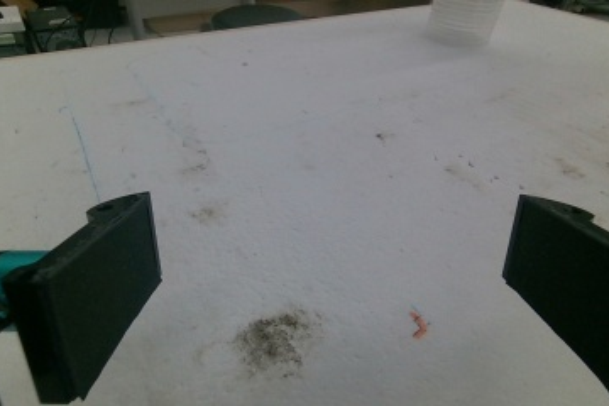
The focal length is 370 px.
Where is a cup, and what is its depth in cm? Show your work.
Pixel: (462, 19)
Edges: (428, 22), (494, 22)
Size in the image = 494 - 428 = 66 px
Actual size ~ 6.7 cm
Distance from the camera = focal length * actual size / size in the image = 370 * 6.7 / 66 = 37.6 cm
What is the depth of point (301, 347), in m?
0.131
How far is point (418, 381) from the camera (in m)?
0.123
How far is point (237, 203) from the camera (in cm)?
18.8
